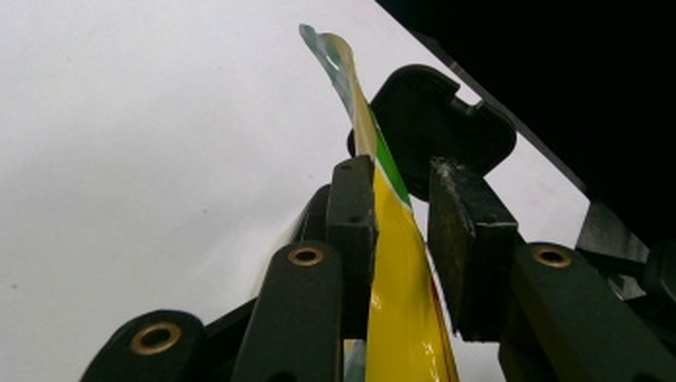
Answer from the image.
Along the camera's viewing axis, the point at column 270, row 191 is 315 mm out.
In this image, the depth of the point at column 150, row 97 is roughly 311 mm.
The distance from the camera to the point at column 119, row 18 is 329 mm.
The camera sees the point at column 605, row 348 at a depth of 53 mm.
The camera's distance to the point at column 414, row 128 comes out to 214 mm.
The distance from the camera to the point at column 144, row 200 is 278 mm.
